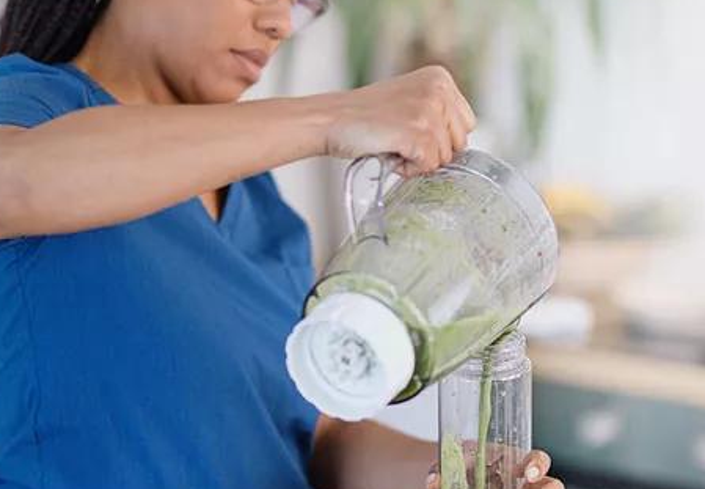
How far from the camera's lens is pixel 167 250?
6.18ft

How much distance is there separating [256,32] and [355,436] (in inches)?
19.2

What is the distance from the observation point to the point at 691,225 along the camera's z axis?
423 cm

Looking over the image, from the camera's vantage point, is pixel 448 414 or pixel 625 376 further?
pixel 625 376

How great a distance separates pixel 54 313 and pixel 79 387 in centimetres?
7

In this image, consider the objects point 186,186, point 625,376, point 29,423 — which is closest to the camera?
point 186,186

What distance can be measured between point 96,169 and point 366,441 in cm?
67

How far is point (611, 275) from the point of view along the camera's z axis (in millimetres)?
4202

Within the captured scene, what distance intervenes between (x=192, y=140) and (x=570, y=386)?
2.46m

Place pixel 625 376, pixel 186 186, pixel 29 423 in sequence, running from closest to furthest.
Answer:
pixel 186 186, pixel 29 423, pixel 625 376

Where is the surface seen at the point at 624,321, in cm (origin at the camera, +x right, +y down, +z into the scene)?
(58, 16, 408)

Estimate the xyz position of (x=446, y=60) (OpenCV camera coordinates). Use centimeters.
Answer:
(21, -41, 435)

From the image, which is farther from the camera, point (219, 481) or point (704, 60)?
point (704, 60)

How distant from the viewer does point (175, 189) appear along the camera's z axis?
1.55m

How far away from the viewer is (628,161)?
4.36m

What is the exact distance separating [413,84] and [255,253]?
0.54m

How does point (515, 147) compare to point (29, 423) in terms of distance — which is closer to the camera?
point (29, 423)

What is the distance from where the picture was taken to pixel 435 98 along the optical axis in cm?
156

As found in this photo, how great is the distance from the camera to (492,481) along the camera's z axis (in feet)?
5.60

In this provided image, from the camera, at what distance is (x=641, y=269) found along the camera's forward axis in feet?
13.8

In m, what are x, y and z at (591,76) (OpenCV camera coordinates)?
(0.54, -0.38, 4.38)

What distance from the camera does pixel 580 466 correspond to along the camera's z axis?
13.0ft

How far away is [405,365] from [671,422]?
95.4 inches
